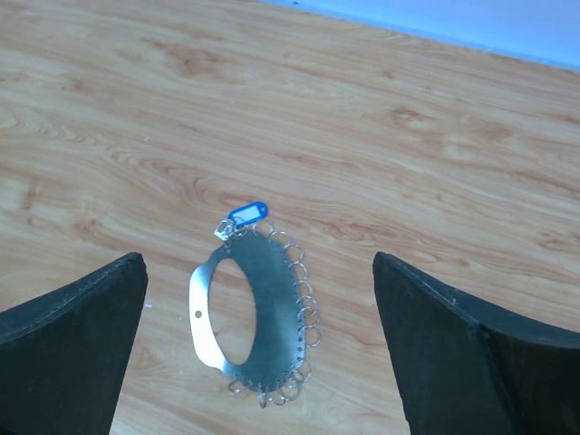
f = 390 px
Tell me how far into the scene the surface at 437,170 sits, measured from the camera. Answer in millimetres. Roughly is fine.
That's 496 millimetres.
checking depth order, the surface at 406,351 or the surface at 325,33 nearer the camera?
The nearer one is the surface at 406,351.
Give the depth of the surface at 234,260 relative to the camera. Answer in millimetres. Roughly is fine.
Around 434 millimetres.
